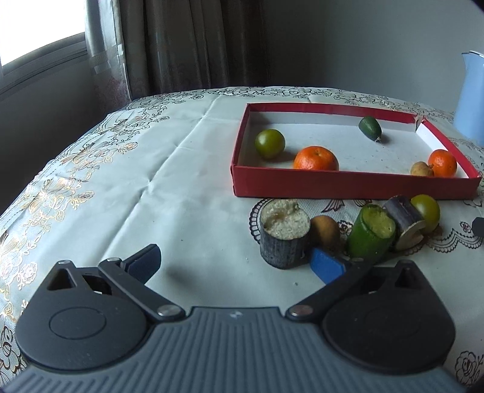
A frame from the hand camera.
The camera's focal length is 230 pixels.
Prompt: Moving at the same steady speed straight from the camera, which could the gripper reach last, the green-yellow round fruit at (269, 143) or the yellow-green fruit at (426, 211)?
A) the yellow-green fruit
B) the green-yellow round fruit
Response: B) the green-yellow round fruit

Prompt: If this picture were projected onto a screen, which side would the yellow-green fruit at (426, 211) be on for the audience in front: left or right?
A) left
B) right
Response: B) right

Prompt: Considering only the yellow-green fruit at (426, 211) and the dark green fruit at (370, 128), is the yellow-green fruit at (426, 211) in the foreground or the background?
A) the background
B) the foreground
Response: B) the foreground

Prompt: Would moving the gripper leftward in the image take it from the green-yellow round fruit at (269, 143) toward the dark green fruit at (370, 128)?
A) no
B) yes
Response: A) no

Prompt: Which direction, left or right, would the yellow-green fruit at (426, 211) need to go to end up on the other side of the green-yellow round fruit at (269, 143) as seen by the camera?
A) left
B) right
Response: A) left

